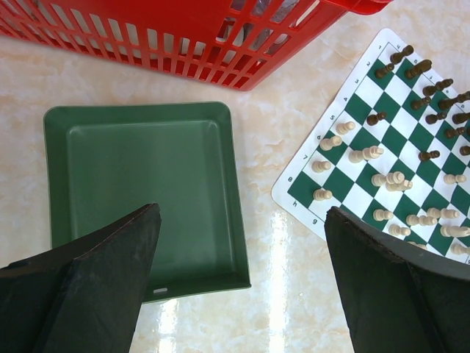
fingertips to the green tray @ (118, 159): 237 millimeters
the dark pawn @ (395, 58) left-right relation to gripper: right
gap fingertips the board @ (404, 134): 388 millimeters
the dark pawn @ (395, 58) approach depth from the gripper tips: 342 millimeters
